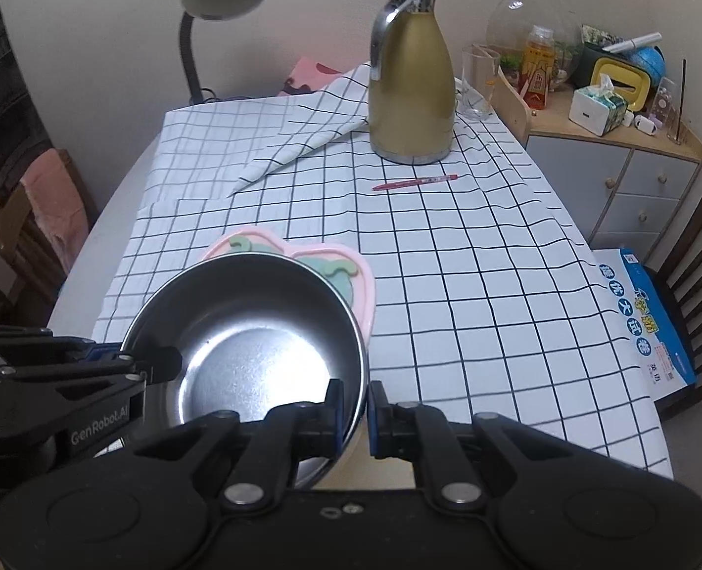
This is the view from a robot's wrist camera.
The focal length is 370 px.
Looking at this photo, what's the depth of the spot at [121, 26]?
The distance between the lens and the spot at [121, 26] is 60.7 centimeters.
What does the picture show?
A black gripper holds a shiny metal bowl over a table with a white checkered cloth, with a gold jug and a cluttered cabinet beyond.
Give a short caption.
Robot gripper holding a metal bowl
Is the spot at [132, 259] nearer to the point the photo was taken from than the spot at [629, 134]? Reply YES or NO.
YES.
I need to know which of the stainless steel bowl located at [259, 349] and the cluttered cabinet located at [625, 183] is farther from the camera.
Checking the stainless steel bowl located at [259, 349] against the cluttered cabinet located at [625, 183], the farther from the camera turns out to be the cluttered cabinet.
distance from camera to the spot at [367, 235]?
The distance from the camera to the spot at [367, 235] comes out to 46.3 centimeters.
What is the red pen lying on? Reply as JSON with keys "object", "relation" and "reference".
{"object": "red pen", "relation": "on", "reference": "checkered tablecloth"}
